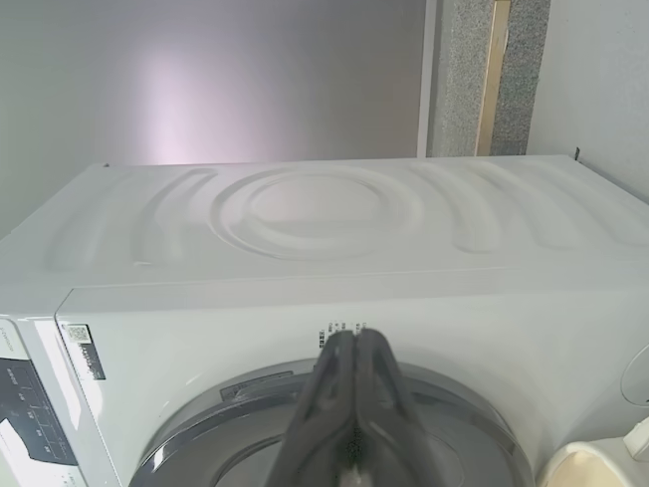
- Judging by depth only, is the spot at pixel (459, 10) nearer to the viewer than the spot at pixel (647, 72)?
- No
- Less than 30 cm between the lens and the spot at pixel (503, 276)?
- No
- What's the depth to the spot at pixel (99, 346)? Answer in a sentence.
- In this image, the depth of the spot at pixel (99, 346) is roughly 46.5 cm.
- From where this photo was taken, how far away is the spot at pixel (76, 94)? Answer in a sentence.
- The camera is separated from the spot at pixel (76, 94) by 123.1 cm.
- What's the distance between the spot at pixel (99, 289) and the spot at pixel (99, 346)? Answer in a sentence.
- The Euclidean distance from the spot at pixel (99, 289) to the spot at pixel (99, 346) measures 5.6 cm.
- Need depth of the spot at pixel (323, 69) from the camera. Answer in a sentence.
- Seen from the camera, the spot at pixel (323, 69) lies at a depth of 123.9 cm.
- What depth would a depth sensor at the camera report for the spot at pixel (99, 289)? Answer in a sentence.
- As far as I can tell, the spot at pixel (99, 289) is 48.6 cm from the camera.
